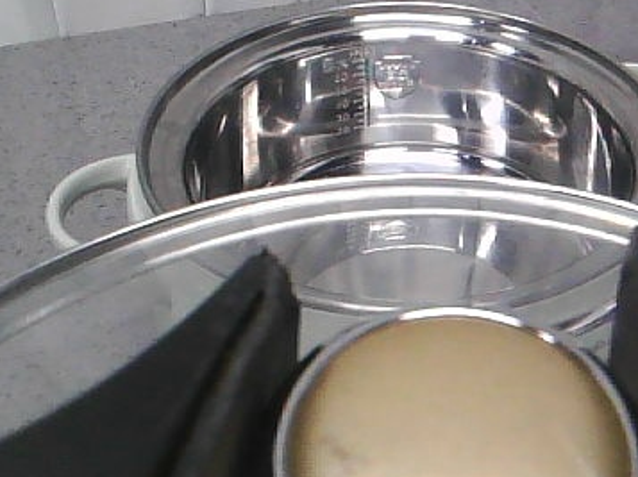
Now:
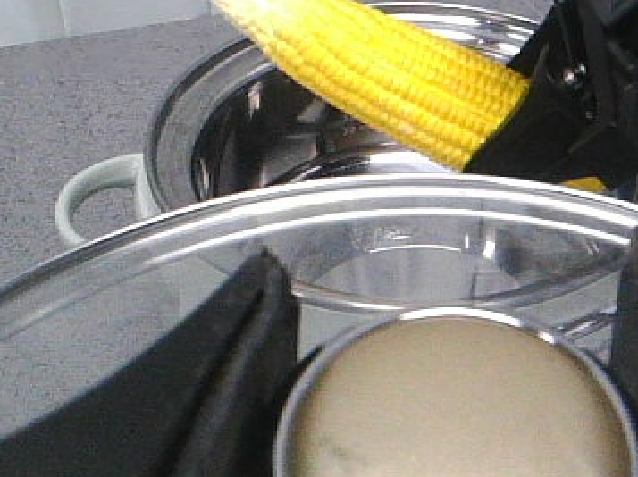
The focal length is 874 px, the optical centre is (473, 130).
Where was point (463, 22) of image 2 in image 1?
[458, 22]
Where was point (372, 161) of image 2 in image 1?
[367, 161]
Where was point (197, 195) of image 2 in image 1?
[189, 196]
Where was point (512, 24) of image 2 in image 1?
[506, 23]
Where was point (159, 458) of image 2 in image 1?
on the gripper
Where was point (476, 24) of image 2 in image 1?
[470, 23]
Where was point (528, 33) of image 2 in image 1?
[522, 32]
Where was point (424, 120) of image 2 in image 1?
moved
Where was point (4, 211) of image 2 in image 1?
out of view
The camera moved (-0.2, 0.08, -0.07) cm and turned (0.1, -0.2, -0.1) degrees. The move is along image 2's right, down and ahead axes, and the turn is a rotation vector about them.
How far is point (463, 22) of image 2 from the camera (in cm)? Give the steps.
Match in image 1: (458, 22)
Lens distortion: small
Without the rotation = (458, 22) rotated by (-0.1, 0.2, 0.1) degrees = (461, 24)
Shift in x = 461 - 463 = -2 px, too small to triangulate
Depth by eye ≈ 49.8 cm
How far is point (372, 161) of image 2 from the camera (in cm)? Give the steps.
Match in image 1: (367, 161)
Lens distortion: small
Without the rotation = (367, 161) rotated by (-0.1, 0.2, 0.1) degrees = (370, 162)
Shift in x = 370 - 372 = -2 px, too small to triangulate
Depth by eye ≈ 48.0 cm
